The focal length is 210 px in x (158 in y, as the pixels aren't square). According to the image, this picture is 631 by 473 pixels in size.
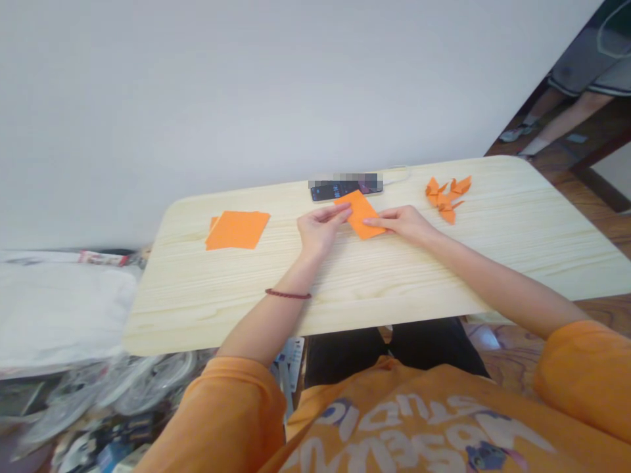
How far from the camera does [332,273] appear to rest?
341mm

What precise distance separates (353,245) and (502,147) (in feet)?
5.980

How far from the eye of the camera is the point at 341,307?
0.307 m

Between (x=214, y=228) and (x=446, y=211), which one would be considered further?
(x=214, y=228)

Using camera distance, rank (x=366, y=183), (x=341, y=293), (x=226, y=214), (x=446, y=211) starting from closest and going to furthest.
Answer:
1. (x=341, y=293)
2. (x=446, y=211)
3. (x=366, y=183)
4. (x=226, y=214)

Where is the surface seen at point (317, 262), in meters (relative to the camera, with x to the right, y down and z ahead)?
(0.005, 0.050, 0.307)

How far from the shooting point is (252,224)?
0.436 meters

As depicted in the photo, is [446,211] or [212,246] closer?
[446,211]

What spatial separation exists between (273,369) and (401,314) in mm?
729

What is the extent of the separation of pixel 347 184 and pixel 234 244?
27.2 centimetres

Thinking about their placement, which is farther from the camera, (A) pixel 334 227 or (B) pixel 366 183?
(B) pixel 366 183

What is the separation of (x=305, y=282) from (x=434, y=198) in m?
0.310

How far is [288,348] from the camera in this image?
935mm

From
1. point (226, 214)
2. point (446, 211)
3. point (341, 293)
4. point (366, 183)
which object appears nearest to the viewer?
point (341, 293)

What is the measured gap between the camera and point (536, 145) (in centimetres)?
103.9

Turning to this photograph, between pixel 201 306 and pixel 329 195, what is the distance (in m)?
0.341

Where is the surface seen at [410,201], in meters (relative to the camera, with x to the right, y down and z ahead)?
(0.190, -0.094, 0.396)

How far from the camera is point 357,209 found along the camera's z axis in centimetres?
33.6

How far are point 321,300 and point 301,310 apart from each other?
0.034m

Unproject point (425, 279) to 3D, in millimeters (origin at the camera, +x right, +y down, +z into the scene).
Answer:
(165, 87, 292)

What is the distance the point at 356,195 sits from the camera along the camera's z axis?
1.090 ft

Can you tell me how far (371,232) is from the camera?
1.109ft

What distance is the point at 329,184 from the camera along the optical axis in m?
0.438
